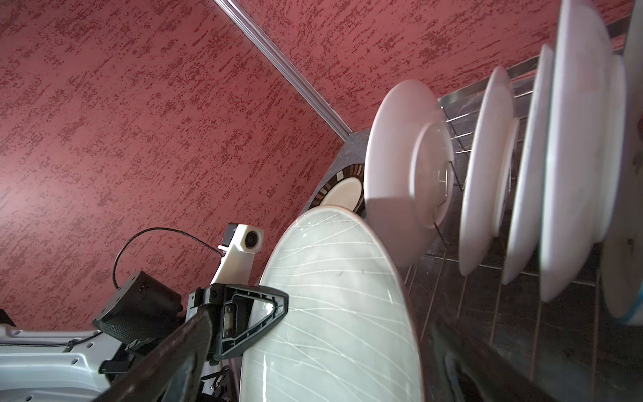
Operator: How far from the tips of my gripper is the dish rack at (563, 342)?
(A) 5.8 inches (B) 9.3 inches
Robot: B
